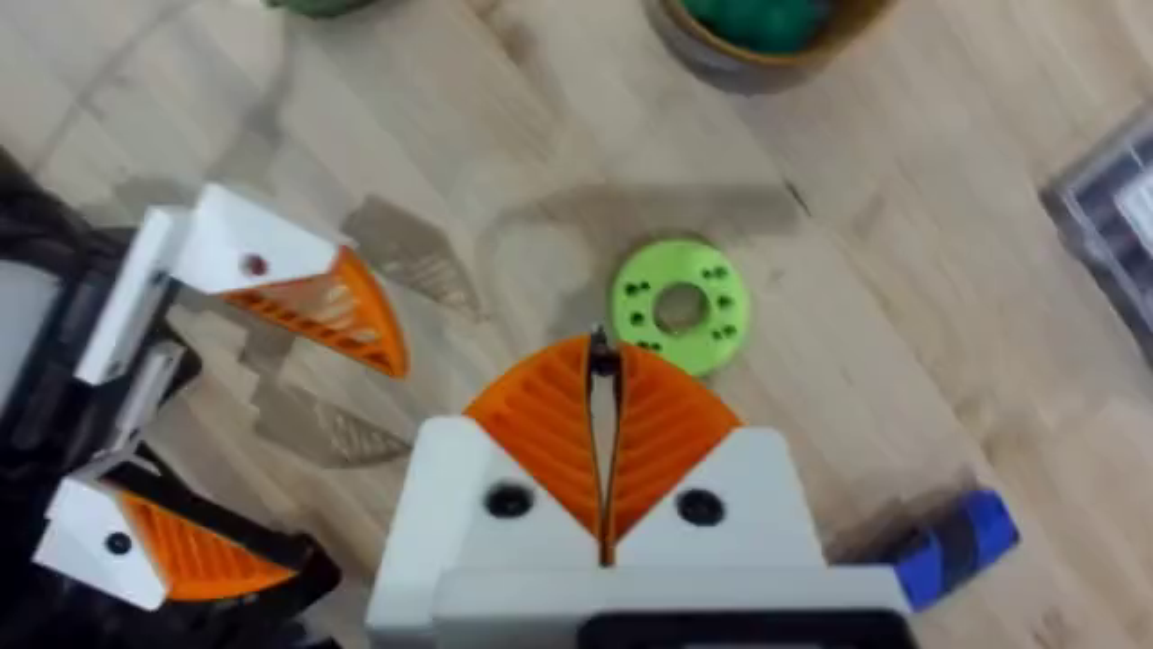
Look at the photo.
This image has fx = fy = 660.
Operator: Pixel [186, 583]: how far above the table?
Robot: 17.9cm.
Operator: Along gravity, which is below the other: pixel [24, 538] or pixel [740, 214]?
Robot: Pixel [740, 214].
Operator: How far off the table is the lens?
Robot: 43.1cm.
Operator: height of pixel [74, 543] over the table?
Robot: 18.8cm.
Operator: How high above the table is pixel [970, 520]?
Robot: 2.9cm.
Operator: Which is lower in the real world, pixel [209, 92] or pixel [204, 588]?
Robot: Pixel [209, 92].
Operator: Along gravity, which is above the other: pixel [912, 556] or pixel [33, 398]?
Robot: Pixel [33, 398].
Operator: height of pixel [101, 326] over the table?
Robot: 19.9cm.
